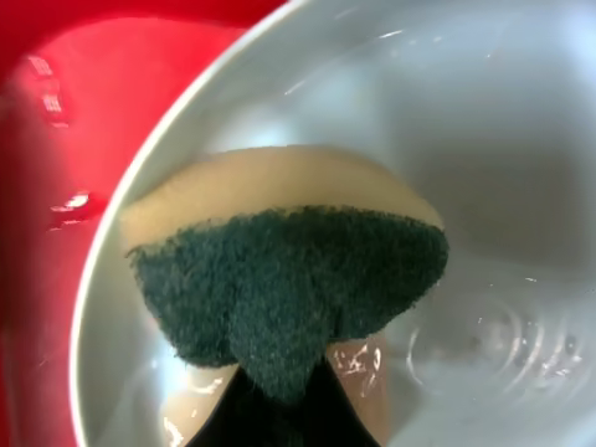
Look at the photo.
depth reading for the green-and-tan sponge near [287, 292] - 7.1 cm
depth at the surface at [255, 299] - 7.0 cm
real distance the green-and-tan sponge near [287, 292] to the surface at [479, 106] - 5.7 cm
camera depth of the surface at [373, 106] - 8.4 cm
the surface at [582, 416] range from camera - 12.3 cm
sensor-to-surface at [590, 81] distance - 8.6 cm
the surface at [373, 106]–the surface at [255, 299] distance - 4.6 cm
